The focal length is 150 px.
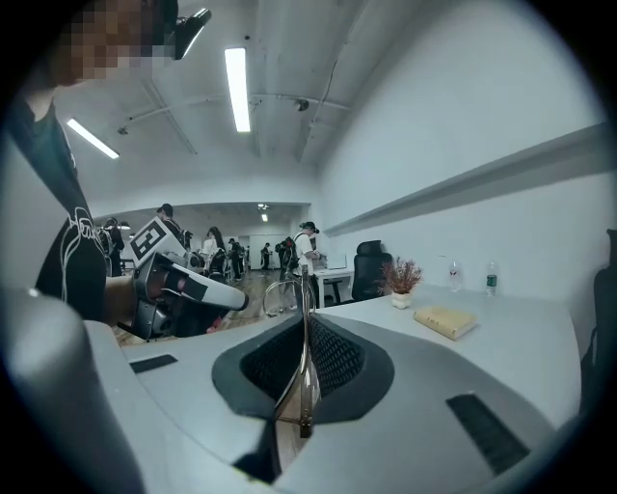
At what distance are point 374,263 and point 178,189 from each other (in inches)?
152.77

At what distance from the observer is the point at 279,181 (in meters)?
2.969

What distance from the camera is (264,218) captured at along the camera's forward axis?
4.719 metres

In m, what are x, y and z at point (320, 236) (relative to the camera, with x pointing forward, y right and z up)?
(3.164, 0.273, 0.171)

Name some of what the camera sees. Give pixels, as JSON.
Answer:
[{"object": "glasses", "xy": [281, 295]}]

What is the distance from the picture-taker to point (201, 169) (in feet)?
8.328

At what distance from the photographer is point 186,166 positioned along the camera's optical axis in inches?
96.25

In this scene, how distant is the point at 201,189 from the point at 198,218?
2131mm

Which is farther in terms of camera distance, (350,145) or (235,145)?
(235,145)

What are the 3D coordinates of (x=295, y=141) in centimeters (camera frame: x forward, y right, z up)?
(260.6, -25.6, 210.7)

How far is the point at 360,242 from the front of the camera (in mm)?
1961

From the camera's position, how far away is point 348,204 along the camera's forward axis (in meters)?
1.953

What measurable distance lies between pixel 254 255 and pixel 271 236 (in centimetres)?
84.9

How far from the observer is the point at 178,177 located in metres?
2.405

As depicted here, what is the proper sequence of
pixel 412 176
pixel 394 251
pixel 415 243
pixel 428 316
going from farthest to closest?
1. pixel 394 251
2. pixel 415 243
3. pixel 412 176
4. pixel 428 316

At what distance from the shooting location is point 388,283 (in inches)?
27.91

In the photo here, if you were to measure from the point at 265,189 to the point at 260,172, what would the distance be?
41.9 cm

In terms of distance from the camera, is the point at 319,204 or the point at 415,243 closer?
the point at 415,243
